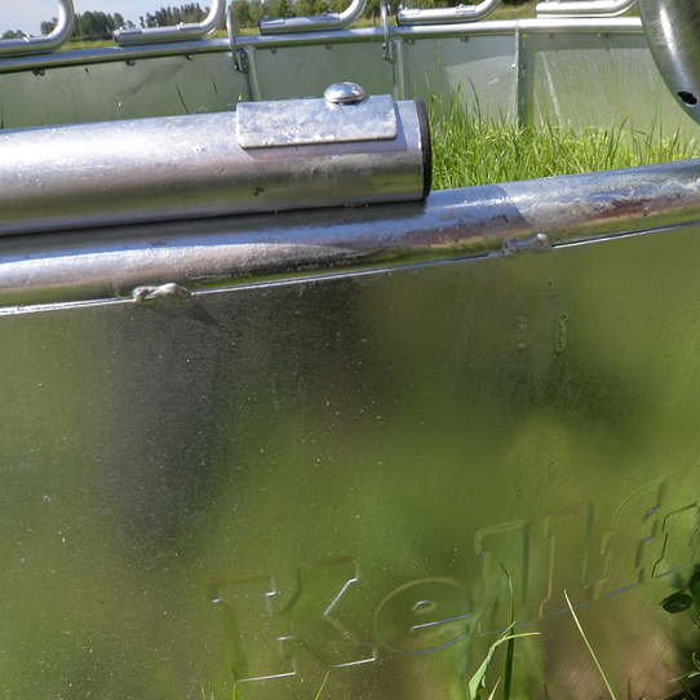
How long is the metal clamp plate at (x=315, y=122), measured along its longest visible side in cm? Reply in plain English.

End to end, the metal clamp plate at (x=315, y=122) spans about 10.7 centimetres.

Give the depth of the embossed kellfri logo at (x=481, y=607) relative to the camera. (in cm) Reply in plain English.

The picture puts the embossed kellfri logo at (x=481, y=607) at a depth of 96.7 centimetres.

